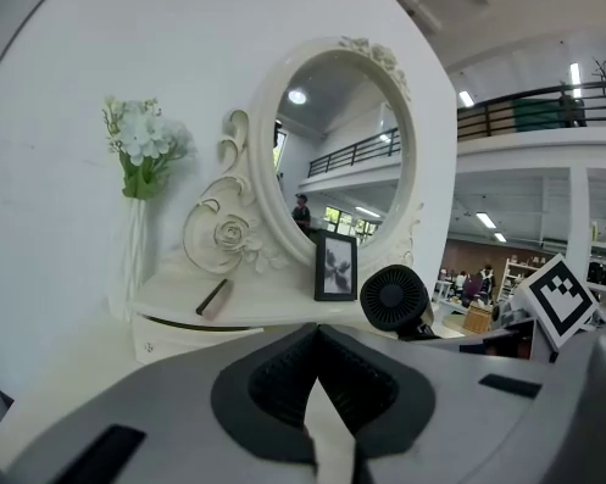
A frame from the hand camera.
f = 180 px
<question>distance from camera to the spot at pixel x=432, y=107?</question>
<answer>0.545 meters</answer>
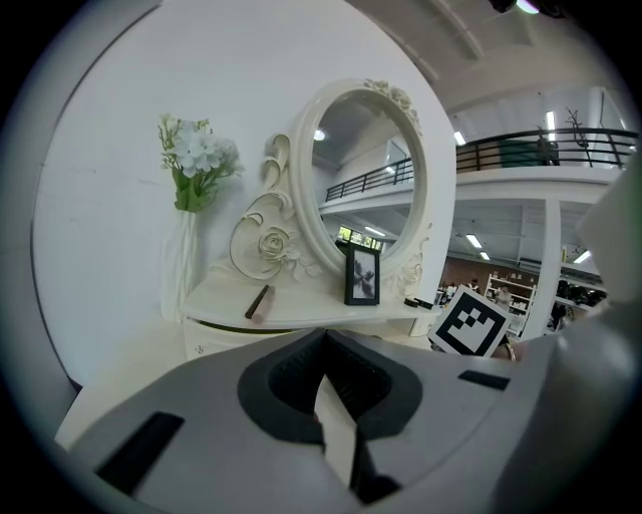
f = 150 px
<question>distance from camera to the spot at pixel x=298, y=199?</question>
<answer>0.298 meters</answer>
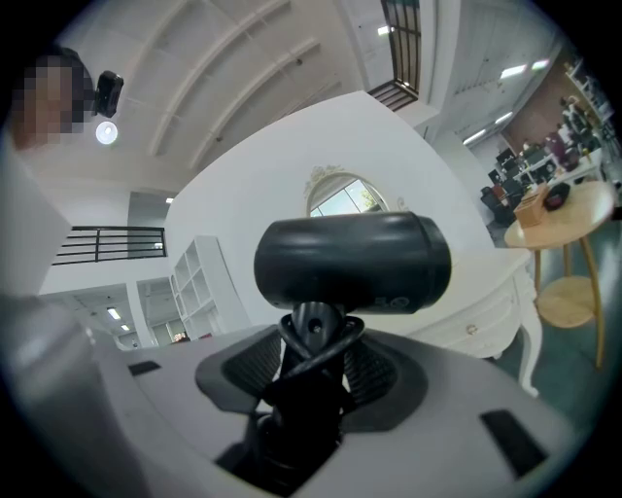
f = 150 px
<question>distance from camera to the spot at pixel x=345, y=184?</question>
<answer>0.832 meters</answer>
